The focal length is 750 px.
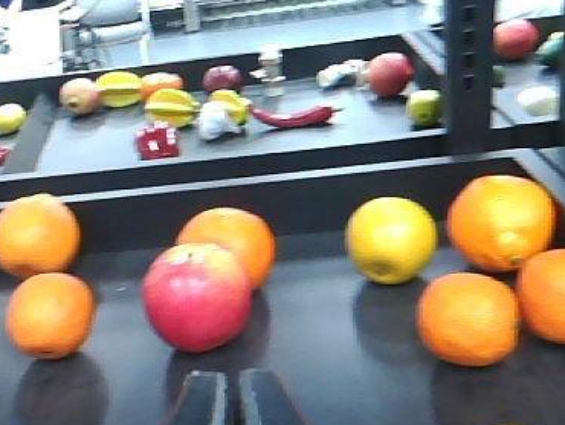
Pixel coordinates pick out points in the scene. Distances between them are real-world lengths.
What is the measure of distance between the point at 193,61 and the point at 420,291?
1.00m

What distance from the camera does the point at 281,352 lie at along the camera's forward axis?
2.140 feet

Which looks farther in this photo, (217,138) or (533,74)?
(533,74)

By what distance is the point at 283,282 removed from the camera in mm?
781

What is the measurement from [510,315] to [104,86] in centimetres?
116.4

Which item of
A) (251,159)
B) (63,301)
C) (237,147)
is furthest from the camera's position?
(237,147)

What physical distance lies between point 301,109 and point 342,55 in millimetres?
267

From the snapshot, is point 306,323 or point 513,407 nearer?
point 513,407

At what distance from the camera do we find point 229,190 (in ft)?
2.86

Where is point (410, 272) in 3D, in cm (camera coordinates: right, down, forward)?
(12.1, 5.8, 73.1)

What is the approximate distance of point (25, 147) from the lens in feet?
4.12

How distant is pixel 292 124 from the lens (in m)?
1.30

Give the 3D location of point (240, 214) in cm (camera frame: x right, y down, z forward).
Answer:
(-4.2, 0.3, 75.0)

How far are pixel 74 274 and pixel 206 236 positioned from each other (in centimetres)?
20.4

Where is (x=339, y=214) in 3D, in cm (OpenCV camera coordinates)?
(6.6, 0.3, 88.7)

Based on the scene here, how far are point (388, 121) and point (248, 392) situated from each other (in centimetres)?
120.3

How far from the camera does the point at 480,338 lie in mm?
578

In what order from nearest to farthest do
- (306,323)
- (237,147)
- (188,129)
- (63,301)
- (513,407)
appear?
(513,407) → (63,301) → (306,323) → (237,147) → (188,129)

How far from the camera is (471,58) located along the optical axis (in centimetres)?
85.7

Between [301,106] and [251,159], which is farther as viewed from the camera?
[301,106]

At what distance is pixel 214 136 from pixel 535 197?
0.67 metres

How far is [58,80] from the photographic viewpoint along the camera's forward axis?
1.61m

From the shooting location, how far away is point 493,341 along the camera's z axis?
0.58m
